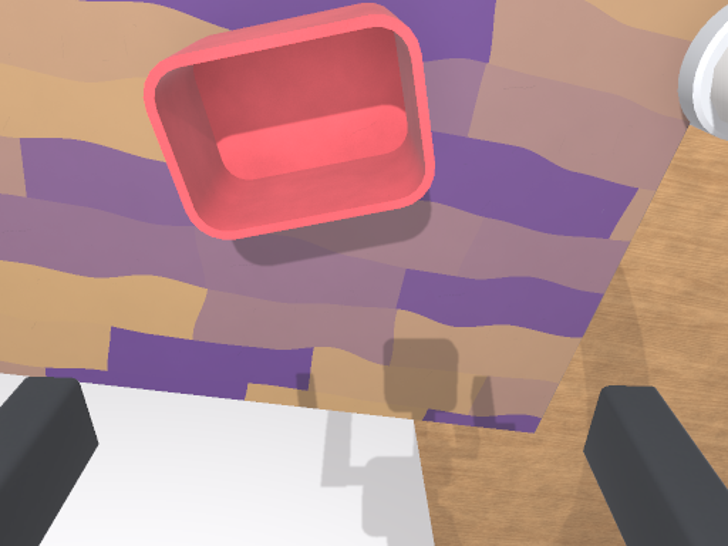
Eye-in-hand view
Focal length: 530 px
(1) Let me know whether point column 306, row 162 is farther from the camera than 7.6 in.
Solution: Yes.
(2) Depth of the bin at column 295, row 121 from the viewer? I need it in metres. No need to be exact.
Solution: I'd say 0.35 m.
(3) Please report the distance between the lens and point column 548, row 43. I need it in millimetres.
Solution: Maybe 333 mm.
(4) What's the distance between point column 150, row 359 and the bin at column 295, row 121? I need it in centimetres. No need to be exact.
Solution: It comes to 24 cm.
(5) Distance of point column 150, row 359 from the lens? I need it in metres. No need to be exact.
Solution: Depth: 0.44 m.
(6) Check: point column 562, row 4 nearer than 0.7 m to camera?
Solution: Yes.
